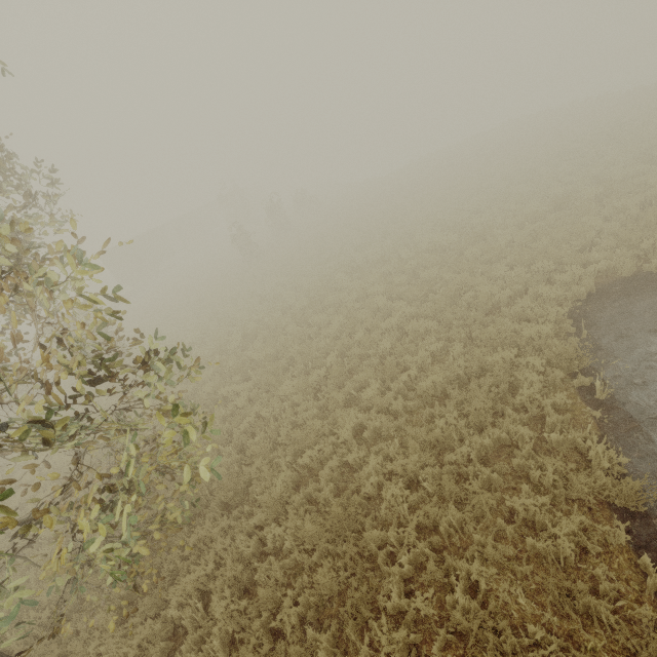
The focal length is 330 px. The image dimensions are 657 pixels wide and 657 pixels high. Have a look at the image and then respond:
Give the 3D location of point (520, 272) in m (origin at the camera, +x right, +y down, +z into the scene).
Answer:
(6.08, -1.77, 10.38)

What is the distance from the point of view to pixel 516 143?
974 inches

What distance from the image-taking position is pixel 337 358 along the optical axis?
10.2 metres

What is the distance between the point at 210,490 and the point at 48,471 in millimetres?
7559

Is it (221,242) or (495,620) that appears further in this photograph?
(221,242)

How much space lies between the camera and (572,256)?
383 inches

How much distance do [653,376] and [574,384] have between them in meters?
1.30

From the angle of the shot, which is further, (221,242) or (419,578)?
(221,242)

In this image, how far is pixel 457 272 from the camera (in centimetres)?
1226

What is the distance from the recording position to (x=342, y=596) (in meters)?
5.07

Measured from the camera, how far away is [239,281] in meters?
22.7

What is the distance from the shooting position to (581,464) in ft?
17.5

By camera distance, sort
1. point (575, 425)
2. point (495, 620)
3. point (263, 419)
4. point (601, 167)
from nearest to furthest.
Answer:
point (495, 620) < point (575, 425) < point (263, 419) < point (601, 167)

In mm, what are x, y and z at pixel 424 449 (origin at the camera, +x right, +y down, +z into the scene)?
(1847, 2321, 6320)

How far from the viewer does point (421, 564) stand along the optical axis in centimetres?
503

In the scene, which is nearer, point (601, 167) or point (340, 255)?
point (601, 167)

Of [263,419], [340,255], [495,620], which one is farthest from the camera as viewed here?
[340,255]

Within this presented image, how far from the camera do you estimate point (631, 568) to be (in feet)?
13.5
